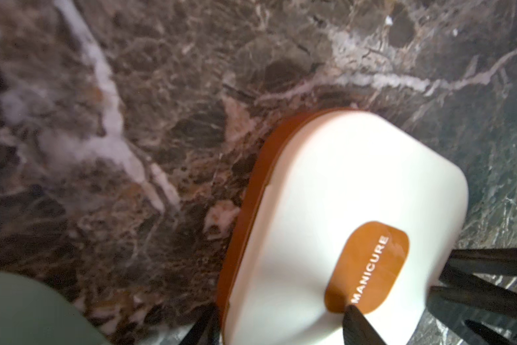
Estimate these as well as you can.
The side offset from the fingertips to the cream case @ (329, 191) works out to 1.6 centimeters right.
The camera sees the cream case @ (329, 191) at a depth of 7.2 centimeters.
